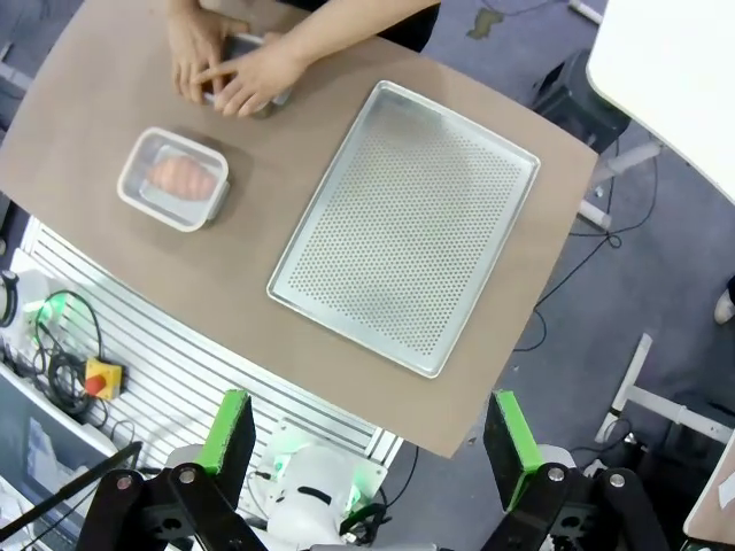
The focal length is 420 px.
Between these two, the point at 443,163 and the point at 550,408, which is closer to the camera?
the point at 443,163

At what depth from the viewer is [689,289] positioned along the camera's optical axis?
4.910 ft

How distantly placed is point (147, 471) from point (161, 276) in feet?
1.599

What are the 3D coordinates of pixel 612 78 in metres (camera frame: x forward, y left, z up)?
(0.649, -0.478, 0.405)

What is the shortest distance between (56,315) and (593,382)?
6.044ft

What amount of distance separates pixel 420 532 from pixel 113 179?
1667mm

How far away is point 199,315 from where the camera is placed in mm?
664

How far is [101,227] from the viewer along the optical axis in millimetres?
666

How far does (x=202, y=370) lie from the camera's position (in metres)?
0.800

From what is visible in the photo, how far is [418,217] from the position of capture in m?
0.655

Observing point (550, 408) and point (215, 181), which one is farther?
point (550, 408)

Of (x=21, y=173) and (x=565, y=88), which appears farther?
(x=565, y=88)

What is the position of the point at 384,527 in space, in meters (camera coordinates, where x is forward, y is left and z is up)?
(1.539, -0.064, -1.010)

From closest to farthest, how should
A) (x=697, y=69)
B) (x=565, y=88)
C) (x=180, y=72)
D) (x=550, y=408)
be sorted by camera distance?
(x=180, y=72) < (x=697, y=69) < (x=565, y=88) < (x=550, y=408)

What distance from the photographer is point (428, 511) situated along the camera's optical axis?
153.5 centimetres

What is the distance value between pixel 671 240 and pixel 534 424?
1.011 metres

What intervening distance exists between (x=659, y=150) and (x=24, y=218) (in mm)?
2582

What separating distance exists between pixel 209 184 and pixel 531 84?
1471 millimetres

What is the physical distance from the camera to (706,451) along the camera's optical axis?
1311 mm

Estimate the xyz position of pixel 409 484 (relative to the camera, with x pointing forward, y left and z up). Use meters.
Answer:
(1.535, -0.162, -0.799)

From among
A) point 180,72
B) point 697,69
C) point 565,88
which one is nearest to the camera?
point 180,72

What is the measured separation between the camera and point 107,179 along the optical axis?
0.665 metres

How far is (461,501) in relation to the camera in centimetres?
153.2
